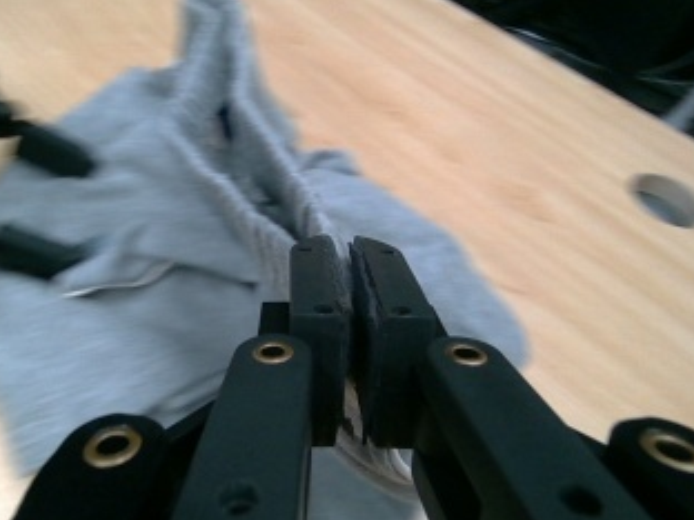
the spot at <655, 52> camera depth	59.5 in.
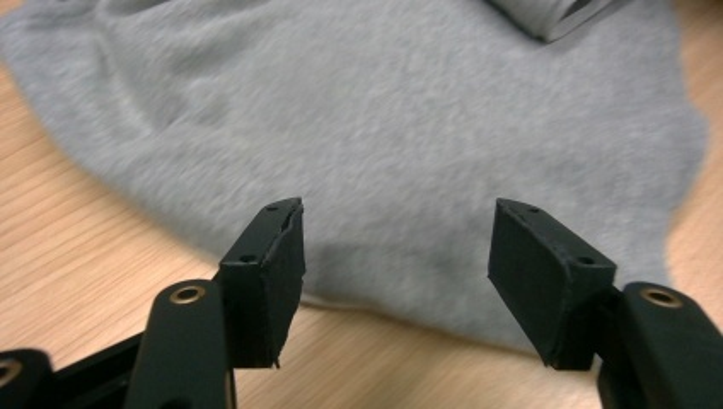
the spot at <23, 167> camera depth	5.9 in.
